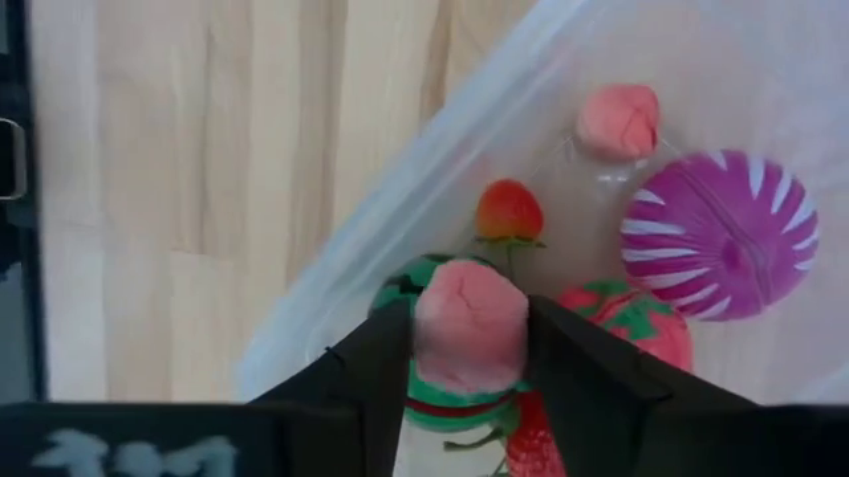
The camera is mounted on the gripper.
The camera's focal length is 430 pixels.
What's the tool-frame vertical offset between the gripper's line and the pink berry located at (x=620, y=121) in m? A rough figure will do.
0.04 m up
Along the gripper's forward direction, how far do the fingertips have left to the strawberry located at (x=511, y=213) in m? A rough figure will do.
0.04 m
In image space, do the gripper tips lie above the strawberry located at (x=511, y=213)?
no
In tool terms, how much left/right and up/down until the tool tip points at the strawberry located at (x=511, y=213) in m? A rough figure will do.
0.02 m to the right / 0.01 m up
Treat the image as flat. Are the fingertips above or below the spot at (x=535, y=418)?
above
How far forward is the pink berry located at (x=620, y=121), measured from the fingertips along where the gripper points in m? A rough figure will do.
0.05 m
